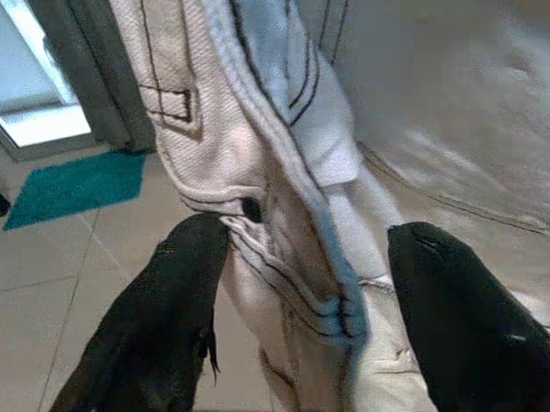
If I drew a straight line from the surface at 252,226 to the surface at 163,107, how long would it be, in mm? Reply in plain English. The 3D distance between the surface at 252,226 and the surface at 163,107 comes to 42 mm.
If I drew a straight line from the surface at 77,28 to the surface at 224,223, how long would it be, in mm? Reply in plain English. The 3D distance between the surface at 77,28 and the surface at 224,223 comes to 1194 mm.
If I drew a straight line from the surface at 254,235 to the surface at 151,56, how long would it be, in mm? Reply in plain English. The 3D distance between the surface at 254,235 and the surface at 151,56 comes to 55 mm.
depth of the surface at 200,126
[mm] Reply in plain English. In camera coordinates, the surface at 200,126 has a depth of 99 mm.
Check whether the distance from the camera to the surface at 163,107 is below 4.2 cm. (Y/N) N
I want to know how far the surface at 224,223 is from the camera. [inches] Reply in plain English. Relative to the camera, the surface at 224,223 sits at a depth of 3.9 in.
